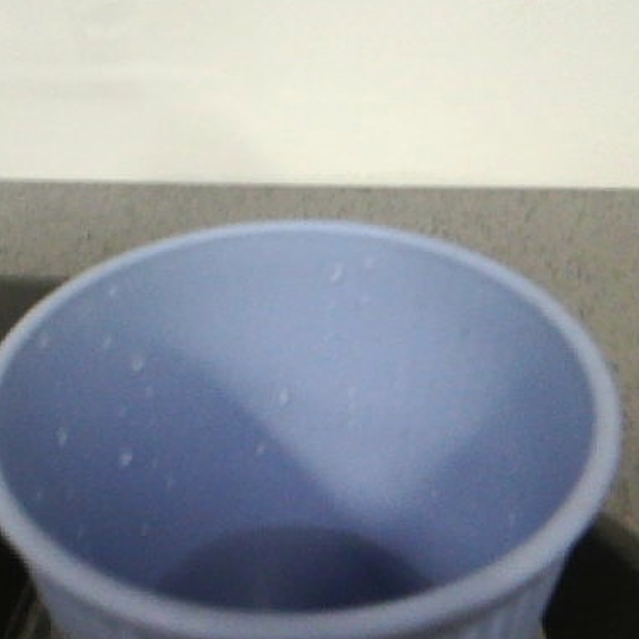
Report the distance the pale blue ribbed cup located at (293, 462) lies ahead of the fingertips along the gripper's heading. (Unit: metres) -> 0.029 metres
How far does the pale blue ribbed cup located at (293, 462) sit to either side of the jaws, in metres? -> right 0.006 metres
